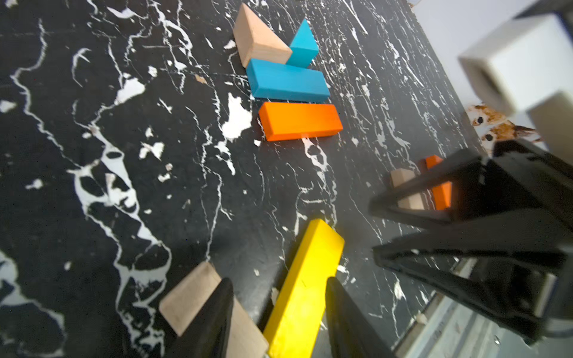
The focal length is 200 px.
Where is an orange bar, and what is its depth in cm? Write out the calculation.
Pixel: (291, 121)
Edge pixels: (299, 103), (302, 138)
Apparent size = sqrt((302 - 299)**2 + (138 - 103)**2) = 35 px
Real size ~ 3.2 cm
Distance = focal length * real size / apparent size = 200 * 3.2 / 35 = 18.3 cm
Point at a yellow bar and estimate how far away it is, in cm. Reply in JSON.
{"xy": [291, 330], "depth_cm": 11.6}
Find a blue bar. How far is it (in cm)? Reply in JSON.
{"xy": [277, 81], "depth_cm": 18.7}
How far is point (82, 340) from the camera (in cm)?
9.2
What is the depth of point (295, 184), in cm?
17.9
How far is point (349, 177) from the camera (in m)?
0.22
